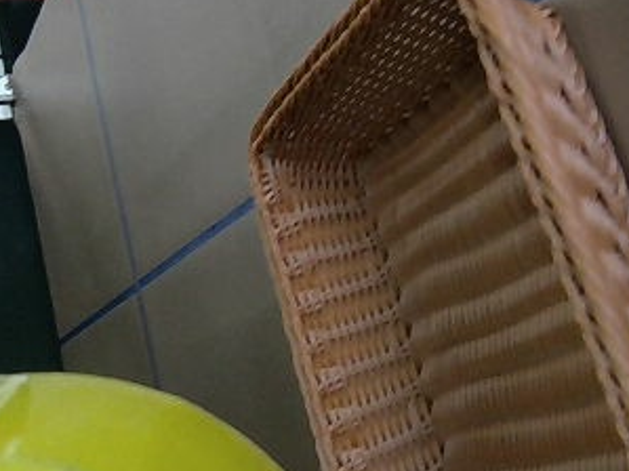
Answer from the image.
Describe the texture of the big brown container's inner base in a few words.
Woven, with wavy ridges

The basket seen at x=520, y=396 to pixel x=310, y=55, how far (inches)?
approximately 8 inches

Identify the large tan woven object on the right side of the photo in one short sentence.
It is an empty wicker basket.

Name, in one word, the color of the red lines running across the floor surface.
Blue

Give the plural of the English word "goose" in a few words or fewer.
Geese

